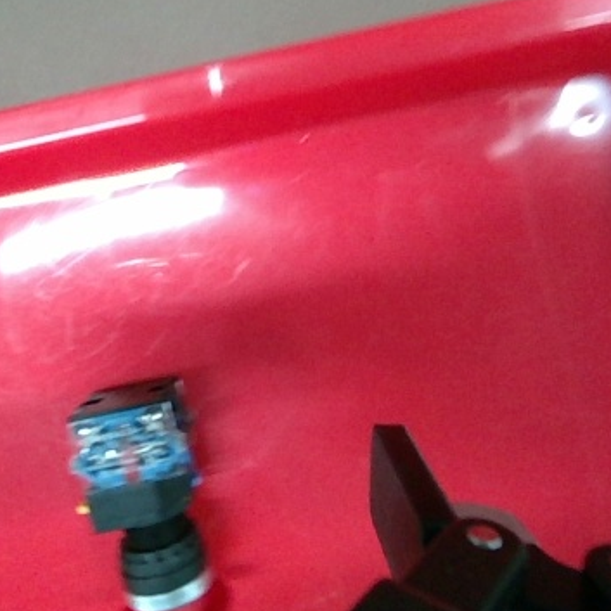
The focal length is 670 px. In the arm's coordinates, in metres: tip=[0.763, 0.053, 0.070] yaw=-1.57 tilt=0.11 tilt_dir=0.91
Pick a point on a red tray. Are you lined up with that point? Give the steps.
Red tray: pixel (475, 225)
Spot straight below the gripper: (203, 386)
Offset right in the image: about 0.092 m
Offset up in the image: about 0.055 m
Image right, in the arm's axes = (cos(yaw), sin(yaw)) = (cos(-1.57), sin(-1.57)) = (0.001, -1.000)
Image up, in the arm's axes = (-sin(yaw), cos(yaw)) = (1.000, 0.001)
Move = offset right * image right + offset up * image up = 0.092 * (0.001, -1.000) + 0.055 * (1.000, 0.001) = (0.055, -0.092) m
Goal = tip + move = (0.763, 0.053) + (0.055, -0.092) = (0.818, -0.039) m
Length of the move = sqrt(0.055^2 + (-0.092)^2) = 0.107 m
Lined up (within 0.02 m)? 0.107 >= 0.02, so no
